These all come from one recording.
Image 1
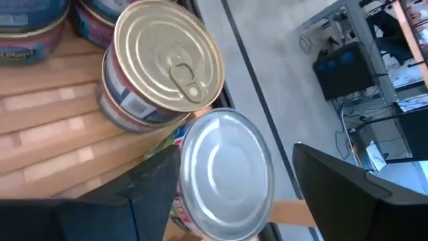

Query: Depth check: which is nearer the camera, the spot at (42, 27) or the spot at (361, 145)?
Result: the spot at (42, 27)
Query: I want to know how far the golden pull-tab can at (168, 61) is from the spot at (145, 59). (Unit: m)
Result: roughly 0.017 m
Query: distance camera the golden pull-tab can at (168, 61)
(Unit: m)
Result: roughly 0.153 m
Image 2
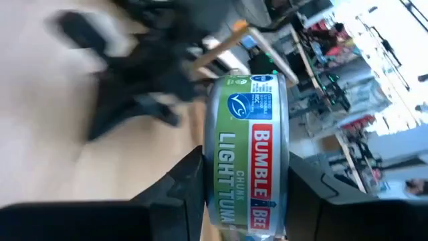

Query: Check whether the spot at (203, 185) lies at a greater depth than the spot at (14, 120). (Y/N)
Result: N
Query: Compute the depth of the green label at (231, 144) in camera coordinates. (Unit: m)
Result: roughly 0.085 m
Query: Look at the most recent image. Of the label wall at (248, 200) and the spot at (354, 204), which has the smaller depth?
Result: the spot at (354, 204)
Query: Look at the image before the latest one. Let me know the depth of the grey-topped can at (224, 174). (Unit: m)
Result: roughly 0.137 m
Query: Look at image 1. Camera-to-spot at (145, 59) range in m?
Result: roughly 0.142 m
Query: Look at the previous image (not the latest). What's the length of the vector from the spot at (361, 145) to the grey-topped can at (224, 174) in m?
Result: roughly 2.855 m
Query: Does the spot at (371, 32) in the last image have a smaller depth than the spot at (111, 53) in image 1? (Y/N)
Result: N
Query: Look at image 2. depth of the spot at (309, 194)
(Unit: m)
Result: roughly 0.064 m
